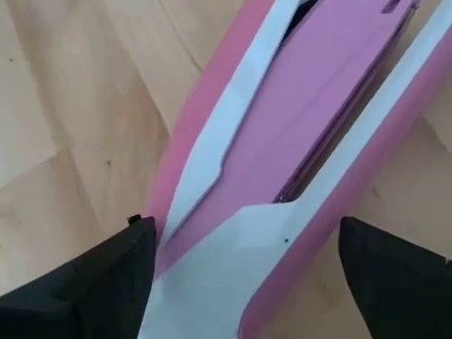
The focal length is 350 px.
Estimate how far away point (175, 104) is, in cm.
15.6
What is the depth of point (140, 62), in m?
0.164
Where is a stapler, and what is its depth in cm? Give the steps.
Pixel: (253, 199)
Edge pixels: (199, 81), (360, 192)
Apparent span = √((360 - 199)² + (192 - 81)²) = 196 px
Real span ≈ 6.4 cm
Distance = focal length · real span / apparent span = 350 · 6.4 / 196 = 11.4 cm
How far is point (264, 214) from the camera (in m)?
0.102
